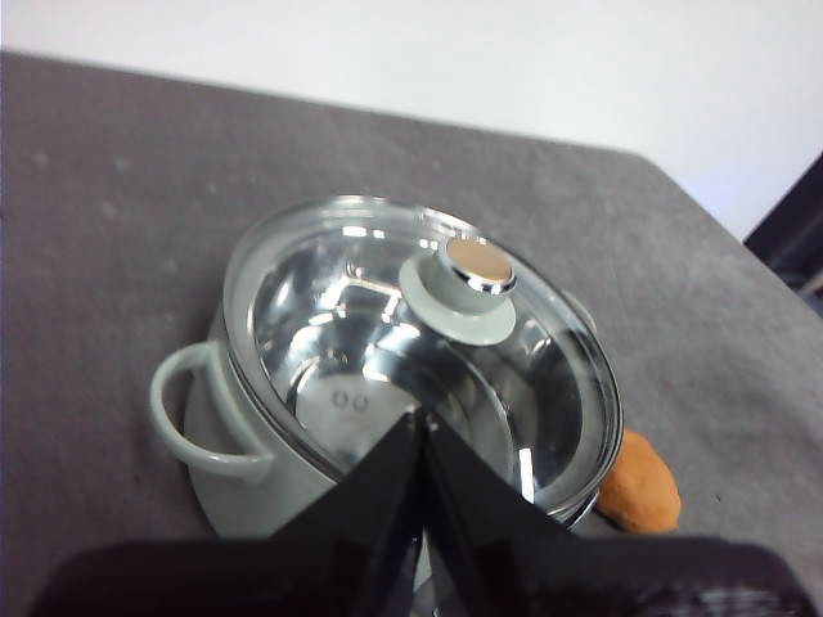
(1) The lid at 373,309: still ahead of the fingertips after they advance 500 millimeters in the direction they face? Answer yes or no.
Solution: No
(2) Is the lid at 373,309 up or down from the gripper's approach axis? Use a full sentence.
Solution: For pointing at the lid at 373,309, the required vertical shift in the tool frame is down.
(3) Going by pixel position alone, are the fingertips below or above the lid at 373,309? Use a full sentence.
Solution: In the frame, the fingertips are below the lid at 373,309.
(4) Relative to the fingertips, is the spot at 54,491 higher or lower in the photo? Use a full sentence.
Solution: In the photo, the spot at 54,491 appears lower than the fingertips.
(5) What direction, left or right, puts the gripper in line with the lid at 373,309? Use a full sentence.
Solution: To line up with the lid at 373,309, the gripper must shift left.
